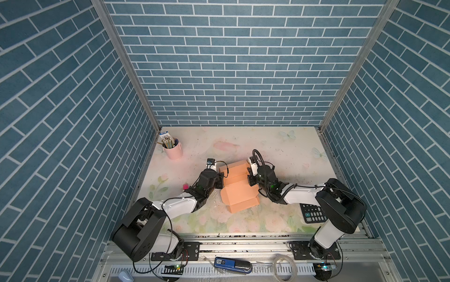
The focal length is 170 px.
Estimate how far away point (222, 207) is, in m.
0.875
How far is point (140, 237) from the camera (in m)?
0.424
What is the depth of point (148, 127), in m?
1.142
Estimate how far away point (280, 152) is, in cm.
111.6
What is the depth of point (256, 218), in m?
0.848
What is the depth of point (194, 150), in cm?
111.6
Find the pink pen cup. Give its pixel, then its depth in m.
(177, 151), 1.012 m
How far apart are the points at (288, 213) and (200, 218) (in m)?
0.437
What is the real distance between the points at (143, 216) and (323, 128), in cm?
123.2
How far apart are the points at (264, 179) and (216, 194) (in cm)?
32.8
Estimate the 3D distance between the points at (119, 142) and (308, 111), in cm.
114.1
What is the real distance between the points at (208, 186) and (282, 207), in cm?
42.2
